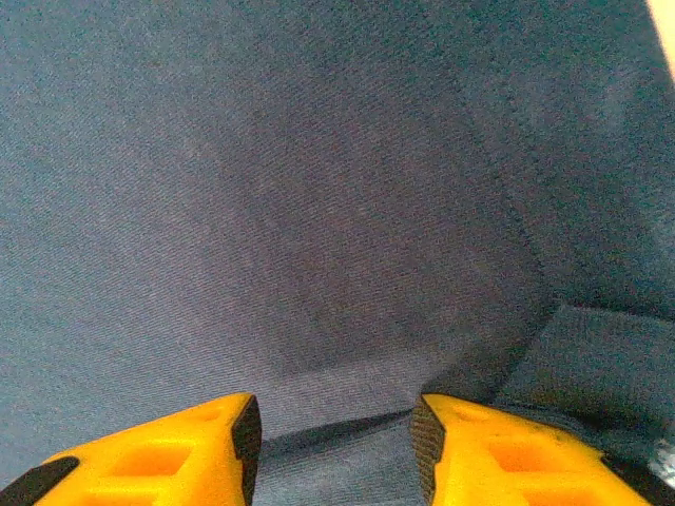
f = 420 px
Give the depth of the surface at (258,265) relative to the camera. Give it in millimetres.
approx. 95 millimetres
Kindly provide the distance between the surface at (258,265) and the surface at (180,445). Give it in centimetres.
approx. 4.0 centimetres
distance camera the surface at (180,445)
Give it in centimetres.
approx. 7.0 centimetres
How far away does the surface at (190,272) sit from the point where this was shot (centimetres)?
approx. 10.4 centimetres
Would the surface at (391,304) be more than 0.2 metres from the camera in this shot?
no
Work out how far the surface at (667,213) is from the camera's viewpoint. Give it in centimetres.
approx. 6.3 centimetres
